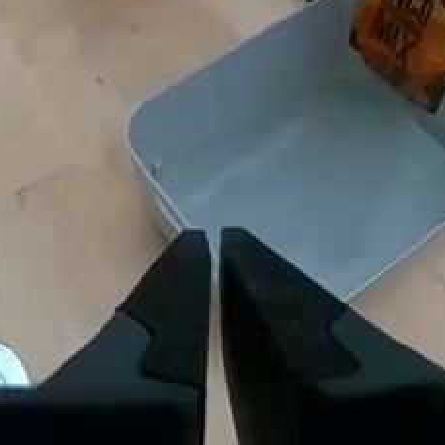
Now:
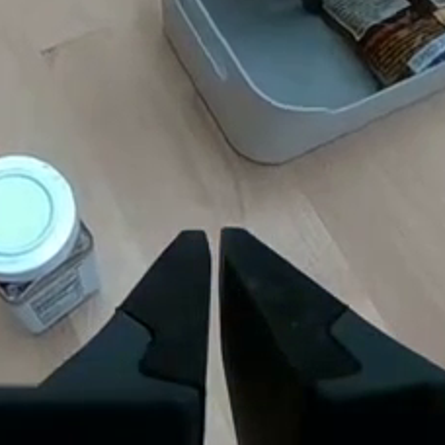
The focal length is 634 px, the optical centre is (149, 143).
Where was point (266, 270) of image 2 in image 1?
on the gripper
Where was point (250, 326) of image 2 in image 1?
on the gripper
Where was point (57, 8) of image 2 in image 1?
[26, 148]
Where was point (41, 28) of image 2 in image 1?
[12, 169]
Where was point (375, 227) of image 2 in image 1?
hidden
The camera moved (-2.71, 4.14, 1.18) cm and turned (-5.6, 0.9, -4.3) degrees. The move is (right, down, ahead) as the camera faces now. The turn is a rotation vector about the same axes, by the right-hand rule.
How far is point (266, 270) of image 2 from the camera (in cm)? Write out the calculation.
Match in image 1: it moves with the camera, so can't triangulate
Depth by eye ≈ 8.6 cm
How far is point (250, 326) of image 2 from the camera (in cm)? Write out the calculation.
Match in image 1: it moves with the camera, so can't triangulate
Depth by eye ≈ 7.8 cm
